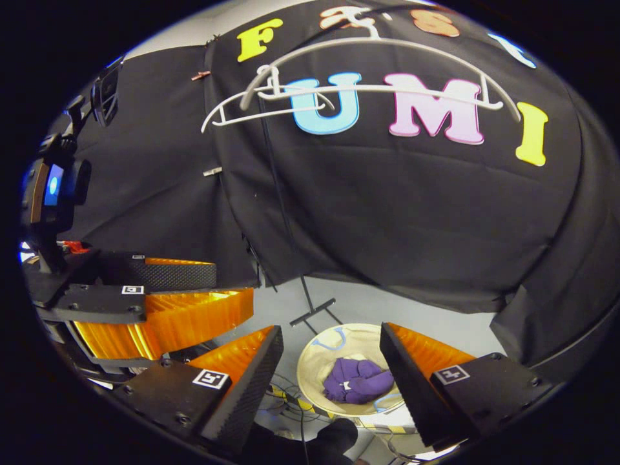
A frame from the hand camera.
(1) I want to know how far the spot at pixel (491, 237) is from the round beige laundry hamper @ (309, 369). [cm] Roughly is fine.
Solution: About 90 cm, straight-line.
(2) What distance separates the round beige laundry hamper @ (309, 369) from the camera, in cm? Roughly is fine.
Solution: Roughly 52 cm from the viewpoint.
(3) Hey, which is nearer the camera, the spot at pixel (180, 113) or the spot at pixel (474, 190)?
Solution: It looks like the spot at pixel (474, 190) is nearer.
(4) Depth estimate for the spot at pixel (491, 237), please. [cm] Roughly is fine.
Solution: The camera is 60 cm from the spot at pixel (491, 237).
